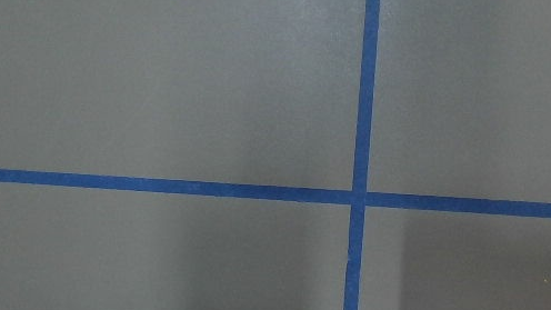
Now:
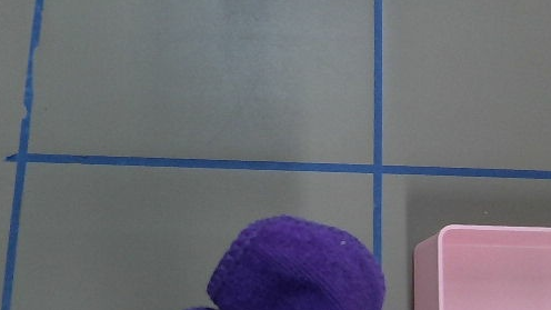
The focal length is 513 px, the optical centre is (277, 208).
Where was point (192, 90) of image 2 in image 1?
[83, 70]
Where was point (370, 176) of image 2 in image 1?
[347, 208]
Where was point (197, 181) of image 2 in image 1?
[81, 208]
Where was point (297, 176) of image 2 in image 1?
[228, 205]
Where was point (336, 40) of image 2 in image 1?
out of view
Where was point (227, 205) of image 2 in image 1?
[121, 245]
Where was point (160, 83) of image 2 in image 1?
[40, 61]
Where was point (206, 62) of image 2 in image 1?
[105, 27]
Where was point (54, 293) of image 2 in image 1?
out of view
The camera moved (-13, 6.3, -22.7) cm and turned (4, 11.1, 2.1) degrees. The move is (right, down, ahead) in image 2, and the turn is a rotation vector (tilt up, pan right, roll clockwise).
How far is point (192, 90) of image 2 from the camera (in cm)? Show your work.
In image 1: (83, 70)
Lens distortion: small
Corrected for the turn = (83, 70) rotated by (-4, -11.1, -2.1) degrees = (-42, 106)
Parallax in x = -42 − 192 = -234 px
Pixels from centre = -42 − 277 = -319 px
Depth = (focal length × move right − pixels from centre × move ahead) / parallax = (513 × (-13) − (-319) × (-22.7)) / (-234) = (-6669 − 7241.3) / (-234) = -13910.3 / (-234) = 59.4 cm
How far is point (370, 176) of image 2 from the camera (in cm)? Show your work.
In image 1: (347, 208)
Lens distortion: small
Corrected for the turn = (347, 208) rotated by (-4, -11.1, -2.1) degrees = (248, 243)
Parallax in x = 248 − 370 = -122 px
Pixels from centre = 248 − 277 = -29 px
Depth = (focal length × move right − pixels from centre × move ahead) / parallax = (513 × (-13) − (-29) × (-22.7)) / (-122) = (-6669 − 658.3) / (-122) = -7327.3 / (-122) = 60.1 cm
